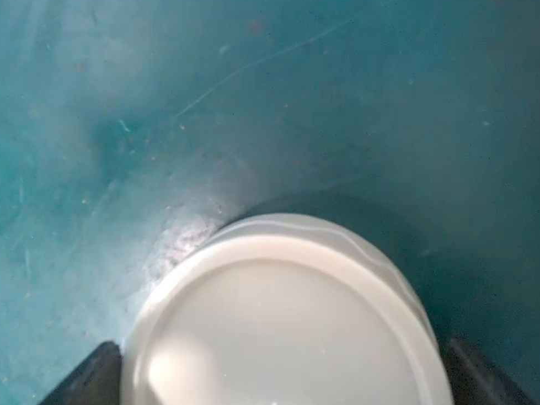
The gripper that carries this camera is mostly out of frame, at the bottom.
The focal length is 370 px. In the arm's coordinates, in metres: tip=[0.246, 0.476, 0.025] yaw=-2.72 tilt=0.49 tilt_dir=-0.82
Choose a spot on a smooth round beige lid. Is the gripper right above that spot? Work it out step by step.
Smooth round beige lid: at (287, 395)
Spot straight below the gripper: (277, 364)
Gap right in the image ≈ 0.004 m
Gap up in the image ≈ 0.000 m
Image right, in the arm's axes = (cos(yaw), sin(yaw)) = (cos(-2.72), sin(-2.72)) = (-0.912, -0.409)
Image up, in the arm's axes = (-sin(yaw), cos(yaw)) = (0.409, -0.912)
Move = gap right × image right + gap up × image up = 0.004 × (-0.912, -0.409) + 0.000 × (0.409, -0.912) = (-0.004, -0.002) m
Goal = tip + move = (0.246, 0.476) + (-0.004, -0.002) = (0.242, 0.474) m
Length of the move = √((-0.004)² + (-0.002)²) = 0.004 m
Lined up (within 0.02 m)? 0.004 < 0.02, so yes
